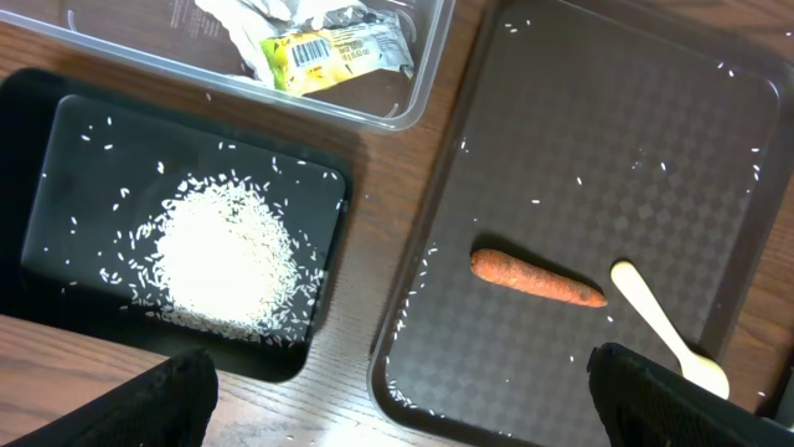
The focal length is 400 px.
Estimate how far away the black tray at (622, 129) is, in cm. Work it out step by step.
True size ≈ 30.5 cm
Edge pixels: (431, 185), (745, 291)
Size in pixels = √((745 − 431)² + (291 − 185)²) = 331 px
Distance from the camera = focal length × true size ÷ size in pixels = 400 × 30.5 ÷ 331 = 36.9 cm
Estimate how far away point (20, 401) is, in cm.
35.2
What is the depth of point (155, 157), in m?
0.339
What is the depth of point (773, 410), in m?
0.381
